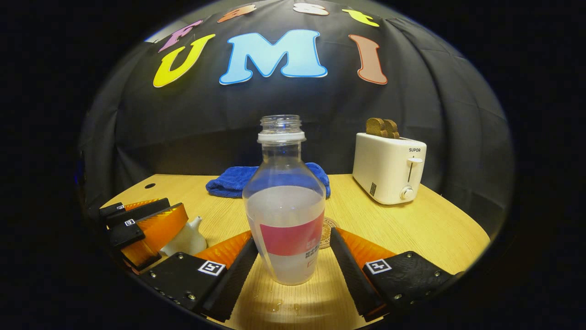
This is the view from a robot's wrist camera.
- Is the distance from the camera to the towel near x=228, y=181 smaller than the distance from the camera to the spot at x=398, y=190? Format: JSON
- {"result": false}
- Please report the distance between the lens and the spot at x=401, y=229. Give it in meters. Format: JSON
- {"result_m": 0.187}
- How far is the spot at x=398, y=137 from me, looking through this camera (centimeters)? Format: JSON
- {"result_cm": 28.0}
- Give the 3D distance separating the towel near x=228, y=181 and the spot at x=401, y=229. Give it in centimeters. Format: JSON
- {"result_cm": 40.9}
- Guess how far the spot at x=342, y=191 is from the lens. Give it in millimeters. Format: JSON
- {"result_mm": 368}
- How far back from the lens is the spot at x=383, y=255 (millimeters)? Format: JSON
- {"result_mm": 73}
